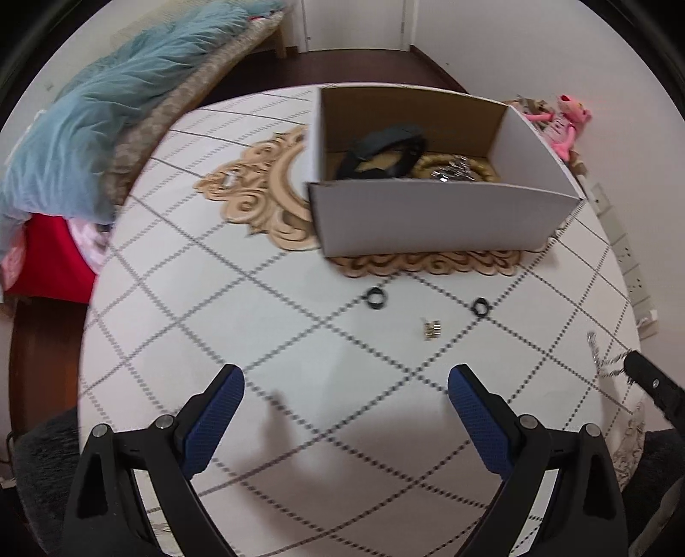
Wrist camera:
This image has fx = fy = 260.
<question>How far away from the viewer does the spot at (499, 181) sit? Round it.</question>
<answer>Roughly 0.21 m</answer>
<question>whether the spot at (540, 172) is farther from the viewer than the spot at (239, 186)
Answer yes or no.</question>
<answer>No</answer>
<question>So is the spot at (371, 373) further from the camera than 0.08 m, would you say? Answer yes or no.</question>
<answer>Yes</answer>
<question>Measure the spot at (371, 373) to the spot at (529, 408), straight line. Round it.</question>
<answer>Roughly 0.12 m</answer>
<question>Which of the spot at (529, 408) and the spot at (321, 92) is the camera farther from?</question>
<answer>The spot at (321, 92)</answer>
<question>What distance separates the spot at (228, 204) from the camera? Round it.</question>
<answer>Roughly 0.20 m</answer>
